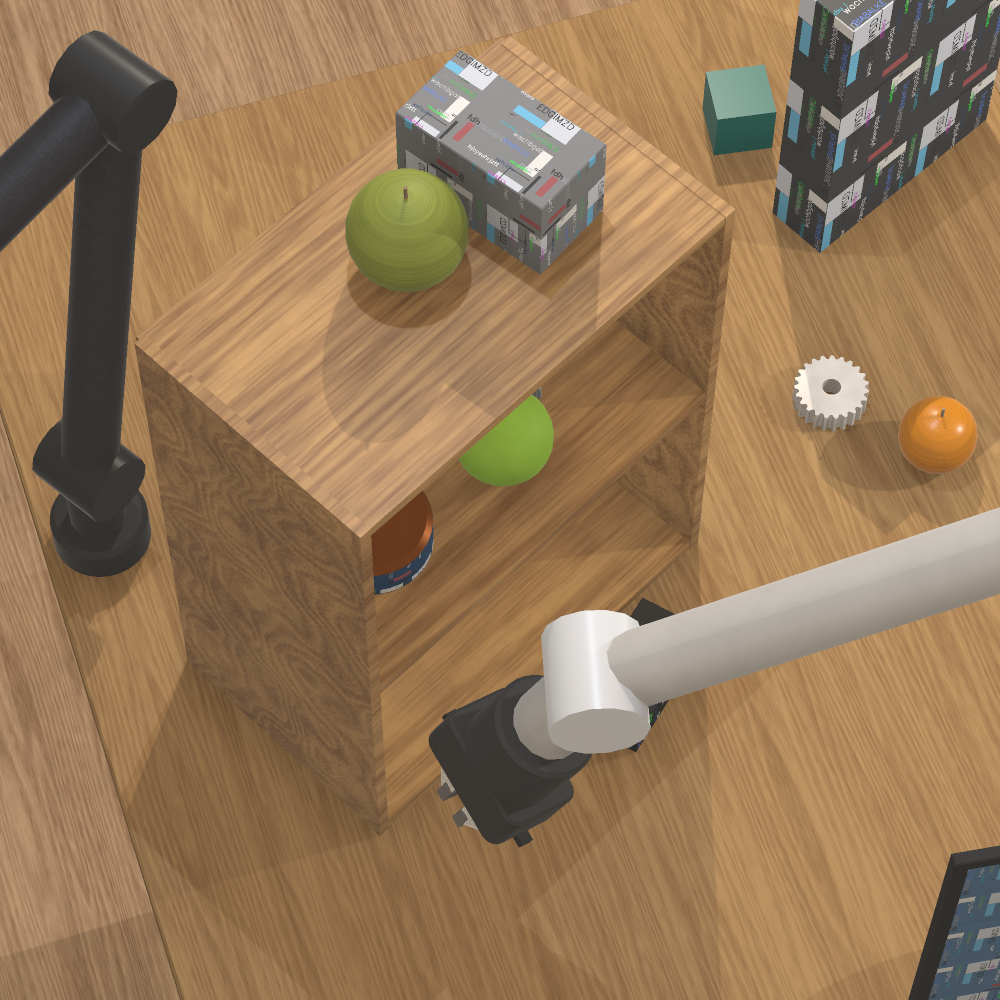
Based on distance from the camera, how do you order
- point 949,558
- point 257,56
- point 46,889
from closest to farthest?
point 949,558 < point 46,889 < point 257,56

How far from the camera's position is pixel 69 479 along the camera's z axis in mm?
2402

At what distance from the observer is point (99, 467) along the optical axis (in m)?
2.39

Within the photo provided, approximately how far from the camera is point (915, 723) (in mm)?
2438

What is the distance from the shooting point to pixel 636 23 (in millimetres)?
2764

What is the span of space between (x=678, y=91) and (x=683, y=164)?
74 mm

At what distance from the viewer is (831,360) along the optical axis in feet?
8.45

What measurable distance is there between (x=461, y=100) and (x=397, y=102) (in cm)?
63.7

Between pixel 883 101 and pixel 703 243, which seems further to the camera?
pixel 883 101

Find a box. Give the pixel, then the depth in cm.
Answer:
(504, 159), 207.0 cm

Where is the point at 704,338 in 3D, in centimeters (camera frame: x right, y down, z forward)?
(14.0, -11.0, 226.8)

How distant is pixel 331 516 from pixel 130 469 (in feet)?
1.37

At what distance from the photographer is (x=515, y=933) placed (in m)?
2.35

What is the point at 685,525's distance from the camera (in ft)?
8.17

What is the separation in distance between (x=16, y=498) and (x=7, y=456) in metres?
0.05

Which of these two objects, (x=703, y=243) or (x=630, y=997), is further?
(x=630, y=997)

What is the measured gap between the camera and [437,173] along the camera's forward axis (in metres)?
2.11

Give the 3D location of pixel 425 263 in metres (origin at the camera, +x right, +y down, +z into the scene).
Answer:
(-0.046, -0.147, 2.058)
